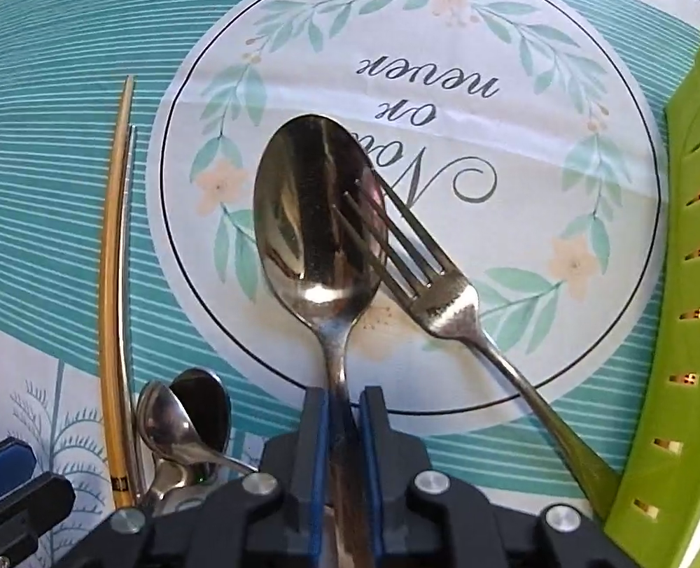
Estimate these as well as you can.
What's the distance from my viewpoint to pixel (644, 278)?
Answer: 5.0 inches.
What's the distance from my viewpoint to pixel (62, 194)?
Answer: 5.9 inches.
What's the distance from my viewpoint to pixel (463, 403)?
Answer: 5.0 inches.
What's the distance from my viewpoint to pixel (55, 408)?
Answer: 5.4 inches.
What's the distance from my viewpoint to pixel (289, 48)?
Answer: 6.0 inches.
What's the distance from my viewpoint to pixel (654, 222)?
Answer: 5.1 inches.
